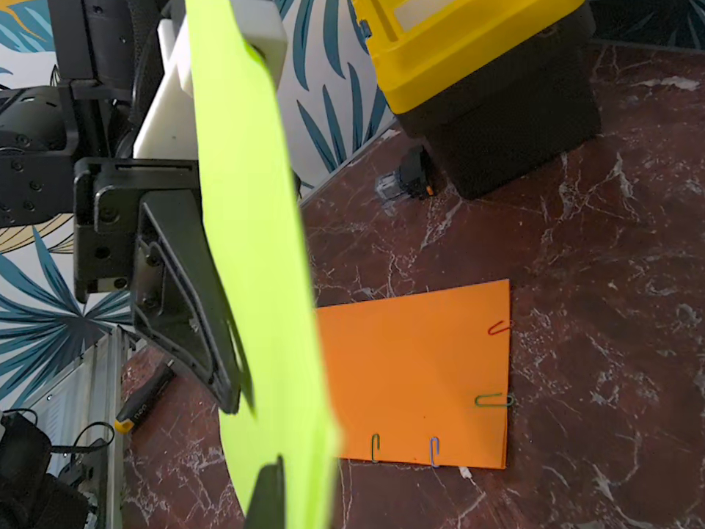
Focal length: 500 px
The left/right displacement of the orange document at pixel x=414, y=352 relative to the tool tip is 11.2 cm right.
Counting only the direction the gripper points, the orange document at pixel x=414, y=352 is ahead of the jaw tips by 27.0 cm.
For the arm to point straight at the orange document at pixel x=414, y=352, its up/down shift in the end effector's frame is 20.9 cm down.
